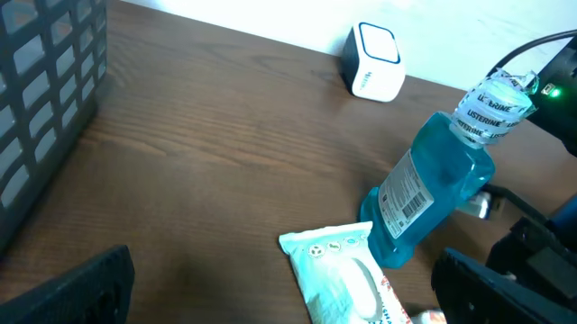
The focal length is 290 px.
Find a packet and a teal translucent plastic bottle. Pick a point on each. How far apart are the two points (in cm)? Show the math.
Packet: at (349, 296), depth ~ 20.4 cm
Teal translucent plastic bottle: at (453, 166), depth ~ 20.5 cm
Offset in the image plane ~ 11.7 cm
Depth offset = 20.5 - 20.4 = 0.1 cm
Total distance = sqrt(offset in the image plane**2 + depth offset**2) = sqrt(11.7**2 + 0.1**2) = 11.7 cm
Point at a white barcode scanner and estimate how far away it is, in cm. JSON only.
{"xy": [371, 62], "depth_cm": 45.5}
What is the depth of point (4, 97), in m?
0.14
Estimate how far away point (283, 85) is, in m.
0.45
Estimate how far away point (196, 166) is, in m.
0.29
